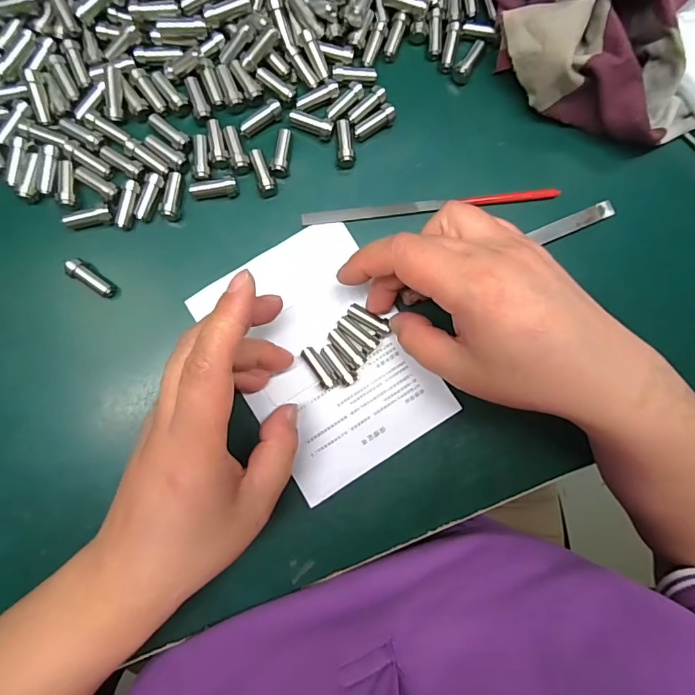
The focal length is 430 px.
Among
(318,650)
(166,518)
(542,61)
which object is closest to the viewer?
(166,518)

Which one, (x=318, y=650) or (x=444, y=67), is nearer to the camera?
(x=318, y=650)

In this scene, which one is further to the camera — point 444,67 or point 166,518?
point 444,67

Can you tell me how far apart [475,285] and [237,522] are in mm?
145

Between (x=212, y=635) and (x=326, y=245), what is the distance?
228mm

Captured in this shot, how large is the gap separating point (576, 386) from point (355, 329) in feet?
0.385

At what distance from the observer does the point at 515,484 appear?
0.846ft

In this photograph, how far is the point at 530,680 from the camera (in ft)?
0.636

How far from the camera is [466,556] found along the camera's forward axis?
0.820ft

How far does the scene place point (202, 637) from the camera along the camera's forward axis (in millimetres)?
238

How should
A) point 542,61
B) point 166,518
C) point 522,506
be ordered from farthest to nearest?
1. point 522,506
2. point 542,61
3. point 166,518

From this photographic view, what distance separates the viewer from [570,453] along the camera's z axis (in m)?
0.251

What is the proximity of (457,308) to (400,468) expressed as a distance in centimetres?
11.2

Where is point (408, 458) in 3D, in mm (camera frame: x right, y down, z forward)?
(36, 66, 257)

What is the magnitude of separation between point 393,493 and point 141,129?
0.259 meters

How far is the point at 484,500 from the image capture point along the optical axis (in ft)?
0.845

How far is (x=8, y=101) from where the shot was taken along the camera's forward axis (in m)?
0.243

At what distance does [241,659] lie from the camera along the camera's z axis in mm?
219

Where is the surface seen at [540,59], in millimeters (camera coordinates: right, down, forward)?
(108, -161, 241)

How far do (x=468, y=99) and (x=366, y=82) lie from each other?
67 mm

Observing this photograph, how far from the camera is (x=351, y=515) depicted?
9.88 inches

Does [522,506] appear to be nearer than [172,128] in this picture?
No

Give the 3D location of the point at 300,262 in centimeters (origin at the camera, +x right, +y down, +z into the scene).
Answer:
(-2.8, -5.1, 25.7)
